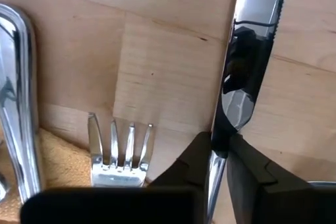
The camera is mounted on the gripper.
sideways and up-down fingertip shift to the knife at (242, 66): 0.7cm to the right, 4.0cm up.
